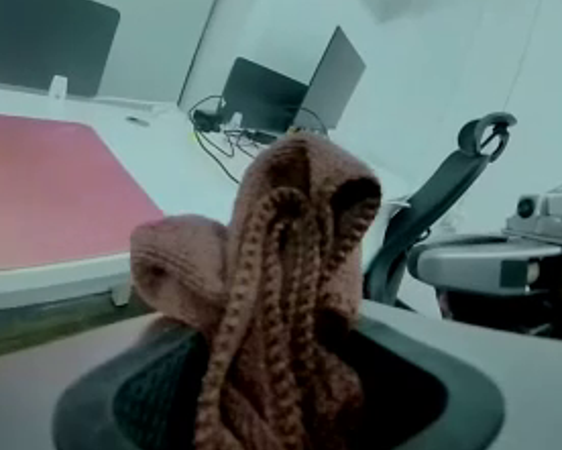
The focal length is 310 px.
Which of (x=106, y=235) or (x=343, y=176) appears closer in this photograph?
(x=343, y=176)

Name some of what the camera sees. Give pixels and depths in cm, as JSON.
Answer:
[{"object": "reddish-brown knitted cloth", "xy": [275, 271], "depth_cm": 8.8}]

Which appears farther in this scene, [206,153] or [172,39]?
[172,39]

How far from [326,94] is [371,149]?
0.78m

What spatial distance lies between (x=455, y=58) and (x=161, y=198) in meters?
1.75

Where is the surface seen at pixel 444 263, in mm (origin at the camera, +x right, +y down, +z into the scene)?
(106, 28, 191)

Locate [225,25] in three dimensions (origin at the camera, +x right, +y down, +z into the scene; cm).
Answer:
(-21.1, -73.4, 97.4)

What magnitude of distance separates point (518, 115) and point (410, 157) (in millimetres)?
635

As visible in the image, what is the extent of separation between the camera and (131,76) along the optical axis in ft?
3.07

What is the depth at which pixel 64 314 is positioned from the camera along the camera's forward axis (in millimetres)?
977

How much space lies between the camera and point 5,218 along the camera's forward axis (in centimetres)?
25.9

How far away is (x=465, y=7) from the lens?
131.8cm

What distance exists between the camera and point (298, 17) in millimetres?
1077

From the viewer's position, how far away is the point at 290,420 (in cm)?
8.1

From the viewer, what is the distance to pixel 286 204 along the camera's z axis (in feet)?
0.29

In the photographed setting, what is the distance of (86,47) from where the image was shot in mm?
578

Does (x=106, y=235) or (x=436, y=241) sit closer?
(x=436, y=241)

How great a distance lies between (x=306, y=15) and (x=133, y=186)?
1.12 m
